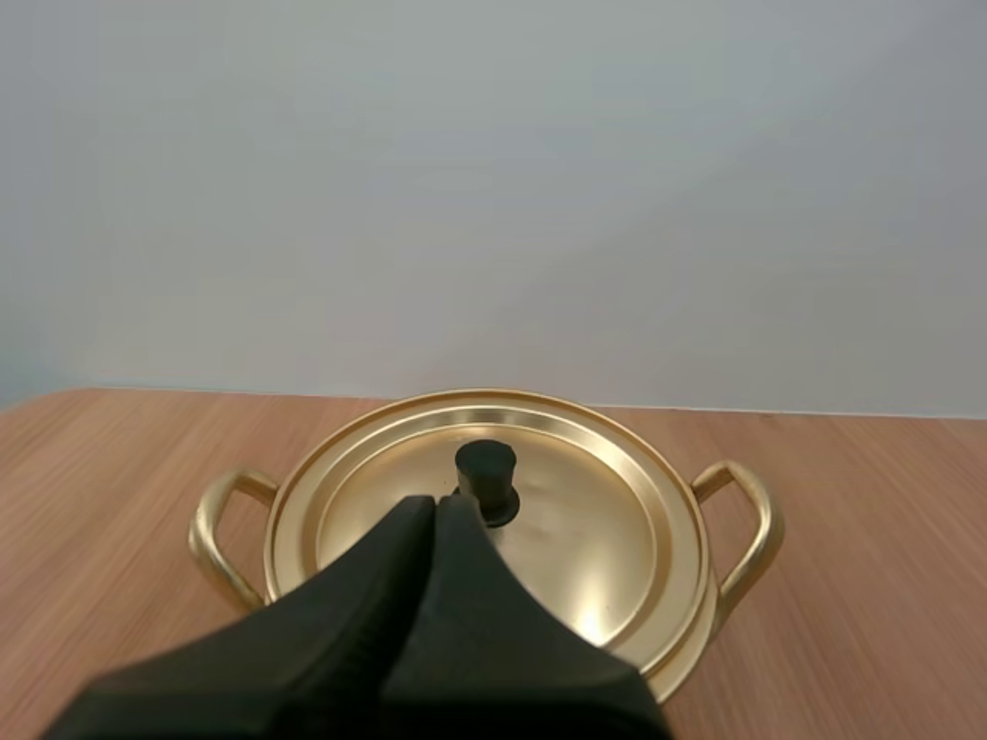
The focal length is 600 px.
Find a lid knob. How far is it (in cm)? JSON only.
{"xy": [485, 461], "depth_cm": 21.1}
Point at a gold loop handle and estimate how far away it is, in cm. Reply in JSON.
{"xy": [255, 484], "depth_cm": 21.8}
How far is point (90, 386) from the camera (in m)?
0.447
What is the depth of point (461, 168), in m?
0.363
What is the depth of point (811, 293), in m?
0.398
